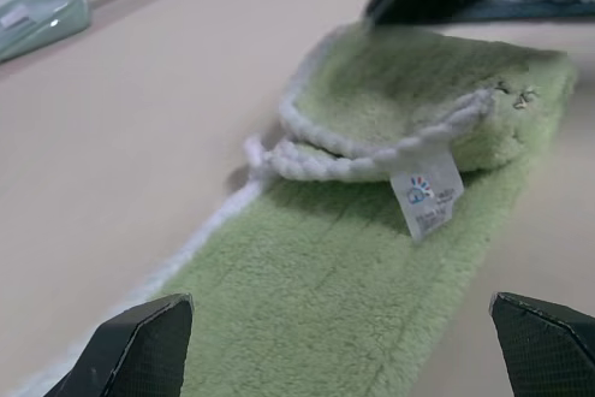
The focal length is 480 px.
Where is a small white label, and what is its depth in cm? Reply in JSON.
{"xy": [427, 200], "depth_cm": 17.8}
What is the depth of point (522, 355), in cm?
8.9
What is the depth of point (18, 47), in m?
0.458
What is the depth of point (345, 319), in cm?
15.7
